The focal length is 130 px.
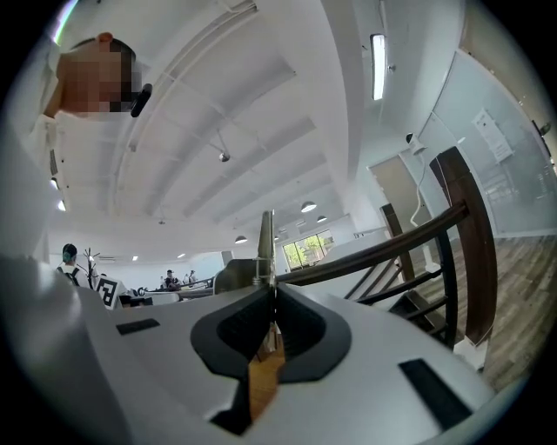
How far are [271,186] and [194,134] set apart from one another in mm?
3331

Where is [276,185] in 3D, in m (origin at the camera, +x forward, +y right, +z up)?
(4.770, -0.048, 1.265)

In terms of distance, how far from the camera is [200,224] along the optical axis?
568.0 cm

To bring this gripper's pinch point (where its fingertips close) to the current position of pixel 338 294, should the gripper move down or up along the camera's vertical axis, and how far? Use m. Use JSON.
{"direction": "down", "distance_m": 1.126}

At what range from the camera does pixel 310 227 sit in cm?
664.7

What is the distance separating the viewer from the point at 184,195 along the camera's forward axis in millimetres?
3764

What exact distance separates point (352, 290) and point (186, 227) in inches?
244.87

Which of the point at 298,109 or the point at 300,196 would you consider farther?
the point at 300,196

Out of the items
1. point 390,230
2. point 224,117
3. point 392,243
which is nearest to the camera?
point 392,243

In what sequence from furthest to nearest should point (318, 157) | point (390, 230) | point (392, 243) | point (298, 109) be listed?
point (318, 157) → point (298, 109) → point (390, 230) → point (392, 243)

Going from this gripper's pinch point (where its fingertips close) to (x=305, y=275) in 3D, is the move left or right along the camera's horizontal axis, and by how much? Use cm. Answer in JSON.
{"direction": "right", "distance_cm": 14.3}

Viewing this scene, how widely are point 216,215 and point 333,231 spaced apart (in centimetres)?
561.3

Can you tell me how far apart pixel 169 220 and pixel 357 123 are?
5900 millimetres

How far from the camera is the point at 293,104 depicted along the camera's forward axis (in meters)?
2.194

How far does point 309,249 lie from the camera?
21.391ft

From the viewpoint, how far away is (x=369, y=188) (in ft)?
8.522

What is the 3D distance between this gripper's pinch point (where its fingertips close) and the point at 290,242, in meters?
6.908

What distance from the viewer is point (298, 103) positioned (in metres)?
2.190

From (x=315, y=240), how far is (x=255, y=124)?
5.615 meters

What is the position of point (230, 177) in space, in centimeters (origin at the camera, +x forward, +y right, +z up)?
(374.8, -143.3, 127.0)

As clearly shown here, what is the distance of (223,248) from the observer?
6.304 metres

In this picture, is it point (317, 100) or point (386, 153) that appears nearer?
point (317, 100)

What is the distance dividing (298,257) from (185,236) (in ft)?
17.951

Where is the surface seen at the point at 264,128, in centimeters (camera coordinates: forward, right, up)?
(257.9, -30.0, 204.4)

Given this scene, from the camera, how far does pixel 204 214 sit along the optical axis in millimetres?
5154

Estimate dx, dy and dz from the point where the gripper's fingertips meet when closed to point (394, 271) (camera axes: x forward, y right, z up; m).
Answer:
(1.355, 1.708, -0.705)

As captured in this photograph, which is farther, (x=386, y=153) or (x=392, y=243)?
(x=386, y=153)
